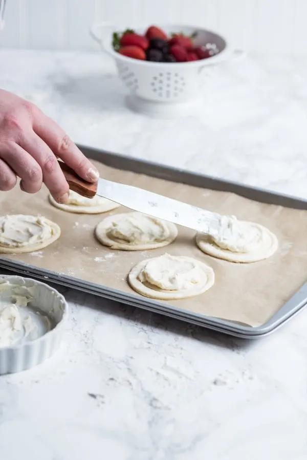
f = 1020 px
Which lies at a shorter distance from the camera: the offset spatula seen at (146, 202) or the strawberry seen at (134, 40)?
the offset spatula
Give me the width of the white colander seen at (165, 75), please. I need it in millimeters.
170 mm
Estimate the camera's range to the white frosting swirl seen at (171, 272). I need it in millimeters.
1024 mm
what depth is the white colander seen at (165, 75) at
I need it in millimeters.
1375 mm
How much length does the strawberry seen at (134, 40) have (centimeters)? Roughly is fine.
4 cm
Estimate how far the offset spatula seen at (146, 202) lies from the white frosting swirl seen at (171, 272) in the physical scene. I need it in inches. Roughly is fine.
3 in
